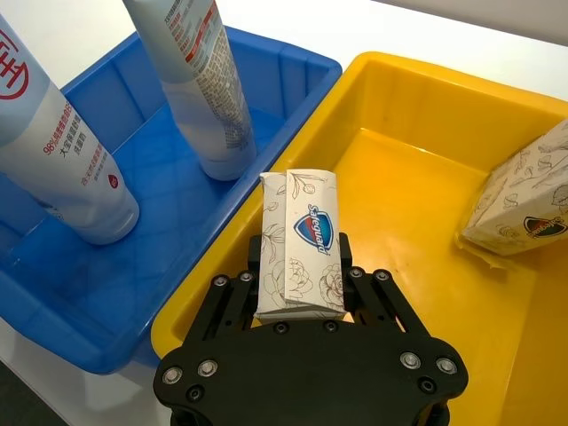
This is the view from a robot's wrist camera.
Input: Estimate the camera's range to the spot at [189, 309]. [cm]
Output: 16.3
Input: How far does the camera sit from the spot at [328, 397], in cm?
Output: 9.7
Input: Find which of the spot at [180, 65] and the spot at [189, 236] lies farther from the camera.
Output: spot at [189, 236]
Input: From the camera, how far is the spot at [164, 248], in cm?
Output: 25.7
Input: Between the spot at [466, 259] and the spot at [29, 315], which is further from where the shot was taken?
Output: spot at [466, 259]
Input: Work out how far the spot at [189, 309] is from the spot at [189, 236]. [cm]
Output: 10.5
